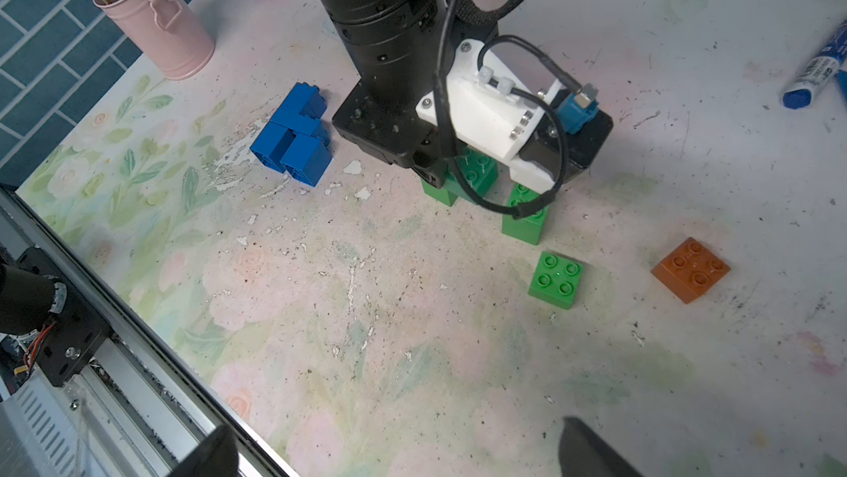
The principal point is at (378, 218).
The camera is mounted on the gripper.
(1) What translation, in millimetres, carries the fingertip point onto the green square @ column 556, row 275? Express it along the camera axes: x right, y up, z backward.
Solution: 129, 17, -184
